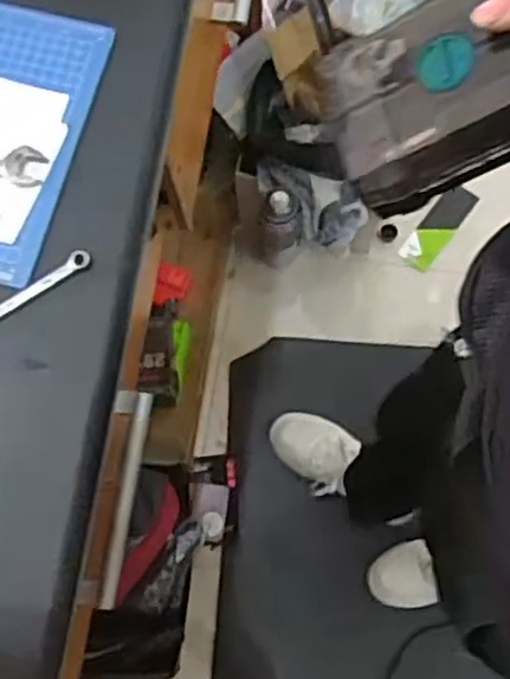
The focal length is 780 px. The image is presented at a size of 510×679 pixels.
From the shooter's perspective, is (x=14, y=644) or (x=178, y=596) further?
(x=178, y=596)

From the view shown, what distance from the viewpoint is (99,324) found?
589 mm

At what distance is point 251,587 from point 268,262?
1.909 ft

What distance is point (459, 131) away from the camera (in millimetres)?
410

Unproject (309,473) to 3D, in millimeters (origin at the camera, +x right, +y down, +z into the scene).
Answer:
(94, 230, 1329)

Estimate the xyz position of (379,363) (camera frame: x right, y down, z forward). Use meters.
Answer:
(0.232, 0.046, 1.448)

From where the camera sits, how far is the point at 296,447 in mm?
1336

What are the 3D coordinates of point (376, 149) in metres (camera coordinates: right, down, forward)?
(0.067, -0.104, 0.428)

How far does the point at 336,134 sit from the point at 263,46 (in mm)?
224

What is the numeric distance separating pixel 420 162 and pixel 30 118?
0.334 meters

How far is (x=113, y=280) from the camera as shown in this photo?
59.0 centimetres

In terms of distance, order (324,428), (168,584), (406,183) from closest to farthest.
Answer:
(406,183) < (168,584) < (324,428)

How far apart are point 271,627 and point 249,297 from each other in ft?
1.925

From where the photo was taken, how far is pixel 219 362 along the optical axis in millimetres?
1437

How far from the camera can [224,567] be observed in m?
1.355

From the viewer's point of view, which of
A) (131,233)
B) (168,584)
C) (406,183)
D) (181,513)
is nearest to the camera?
(406,183)

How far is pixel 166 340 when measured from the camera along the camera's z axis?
1251 mm

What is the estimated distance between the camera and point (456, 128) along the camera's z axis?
411 mm

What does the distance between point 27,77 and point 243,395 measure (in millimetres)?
895

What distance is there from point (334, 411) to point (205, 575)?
37.5cm

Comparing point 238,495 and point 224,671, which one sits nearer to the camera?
point 224,671

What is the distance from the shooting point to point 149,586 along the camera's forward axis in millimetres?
1062

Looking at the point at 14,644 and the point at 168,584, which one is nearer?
the point at 14,644
